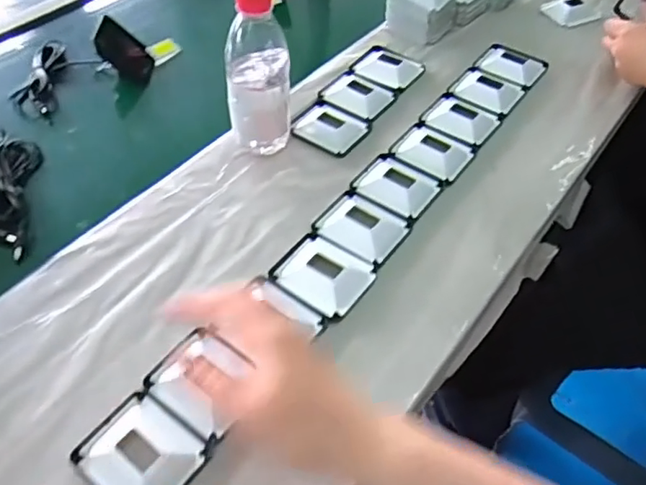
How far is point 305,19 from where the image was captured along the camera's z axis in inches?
53.33

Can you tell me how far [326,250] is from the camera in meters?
0.505

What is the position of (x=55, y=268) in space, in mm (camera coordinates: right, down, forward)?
(-243, 24, 505)

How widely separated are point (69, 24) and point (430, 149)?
0.562 meters

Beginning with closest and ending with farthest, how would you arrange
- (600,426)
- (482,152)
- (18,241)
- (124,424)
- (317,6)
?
1. (124,424)
2. (18,241)
3. (482,152)
4. (600,426)
5. (317,6)

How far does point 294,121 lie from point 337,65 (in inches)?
5.60

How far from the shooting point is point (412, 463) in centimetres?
28.3

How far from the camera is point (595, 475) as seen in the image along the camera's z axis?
1035 millimetres

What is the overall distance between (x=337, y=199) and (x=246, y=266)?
0.120 m

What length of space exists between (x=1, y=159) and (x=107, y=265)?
0.210 meters

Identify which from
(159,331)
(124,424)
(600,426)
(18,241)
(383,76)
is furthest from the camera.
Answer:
(600,426)

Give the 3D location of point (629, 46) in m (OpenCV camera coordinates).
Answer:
(0.362, -0.232, 0.660)

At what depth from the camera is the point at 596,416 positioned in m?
0.930

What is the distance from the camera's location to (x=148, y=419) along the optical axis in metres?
0.403

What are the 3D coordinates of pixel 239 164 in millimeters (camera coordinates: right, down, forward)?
(-90, -84, 599)

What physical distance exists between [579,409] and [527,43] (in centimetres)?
60.2

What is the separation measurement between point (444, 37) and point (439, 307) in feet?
1.473

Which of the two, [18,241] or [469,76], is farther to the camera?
[469,76]

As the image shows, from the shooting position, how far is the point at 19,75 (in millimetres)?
718

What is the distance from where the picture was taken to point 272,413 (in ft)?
0.944

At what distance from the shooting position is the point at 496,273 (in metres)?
0.511

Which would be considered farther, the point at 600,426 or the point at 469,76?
the point at 600,426

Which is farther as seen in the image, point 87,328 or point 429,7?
point 429,7
